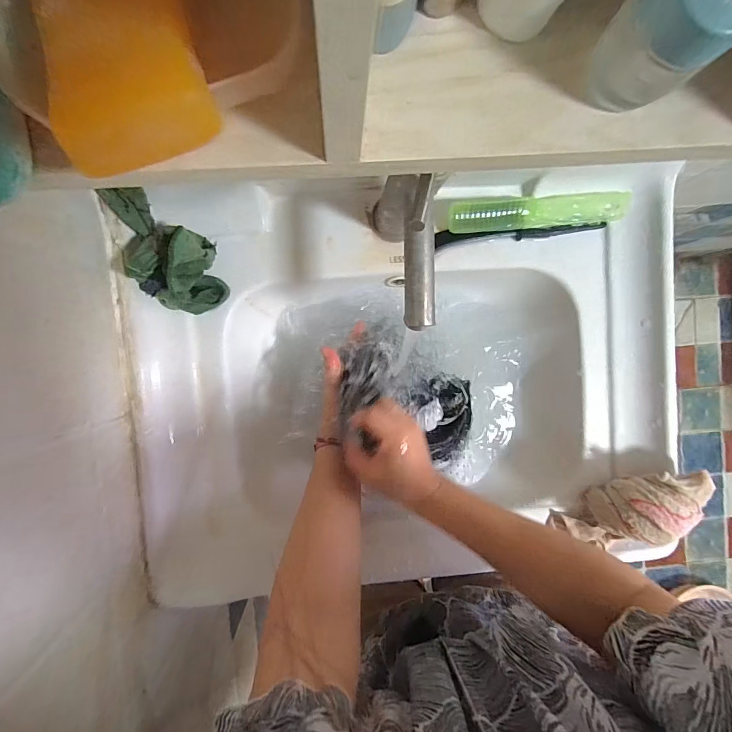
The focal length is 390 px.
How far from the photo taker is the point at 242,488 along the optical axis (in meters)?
0.471

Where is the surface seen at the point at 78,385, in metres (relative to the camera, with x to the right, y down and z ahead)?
(-0.253, 0.017, 0.342)

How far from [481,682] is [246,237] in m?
0.468

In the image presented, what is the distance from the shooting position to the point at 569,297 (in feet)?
1.545

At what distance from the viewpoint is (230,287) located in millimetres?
447

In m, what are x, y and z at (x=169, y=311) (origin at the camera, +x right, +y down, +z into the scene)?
(-0.215, -0.059, 0.425)

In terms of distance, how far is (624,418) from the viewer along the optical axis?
0.469 meters

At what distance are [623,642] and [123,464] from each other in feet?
1.479

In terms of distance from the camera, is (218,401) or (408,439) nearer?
(408,439)

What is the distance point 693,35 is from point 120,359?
477 millimetres

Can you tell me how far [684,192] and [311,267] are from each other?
2.321ft

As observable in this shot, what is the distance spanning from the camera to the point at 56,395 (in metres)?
0.314

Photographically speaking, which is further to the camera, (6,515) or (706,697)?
(6,515)

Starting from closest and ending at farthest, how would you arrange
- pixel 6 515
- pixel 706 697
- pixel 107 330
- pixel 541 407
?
pixel 706 697 → pixel 6 515 → pixel 107 330 → pixel 541 407

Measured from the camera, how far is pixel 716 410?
4.290 feet

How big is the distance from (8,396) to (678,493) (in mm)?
601

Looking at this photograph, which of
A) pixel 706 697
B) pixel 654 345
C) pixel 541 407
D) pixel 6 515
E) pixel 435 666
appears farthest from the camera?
pixel 541 407

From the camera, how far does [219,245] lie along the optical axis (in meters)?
0.438

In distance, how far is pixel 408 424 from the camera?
0.404 metres

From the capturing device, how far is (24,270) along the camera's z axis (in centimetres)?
28.7

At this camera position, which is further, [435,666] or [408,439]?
[408,439]

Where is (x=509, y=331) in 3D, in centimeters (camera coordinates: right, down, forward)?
(19.4, -4.6, 52.6)

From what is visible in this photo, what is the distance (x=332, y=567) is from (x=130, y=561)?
8.44 inches
